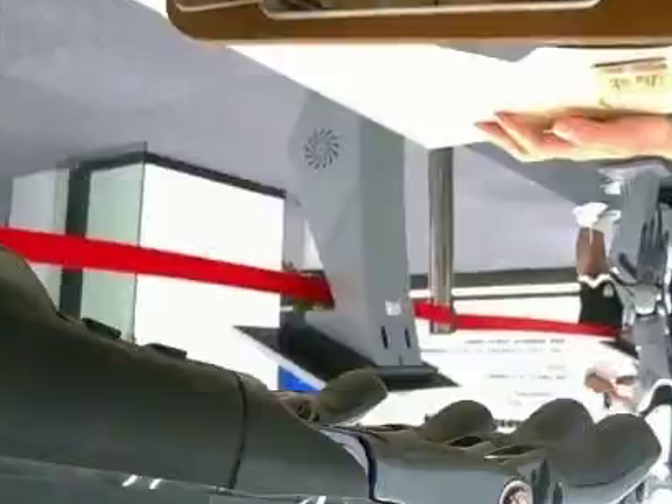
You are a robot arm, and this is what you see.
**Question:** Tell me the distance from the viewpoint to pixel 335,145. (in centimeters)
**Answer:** 160

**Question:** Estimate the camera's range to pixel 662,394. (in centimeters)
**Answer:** 187

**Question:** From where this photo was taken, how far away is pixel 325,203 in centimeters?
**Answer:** 160

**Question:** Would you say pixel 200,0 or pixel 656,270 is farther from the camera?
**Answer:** pixel 656,270

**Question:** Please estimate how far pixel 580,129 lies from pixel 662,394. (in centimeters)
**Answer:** 154

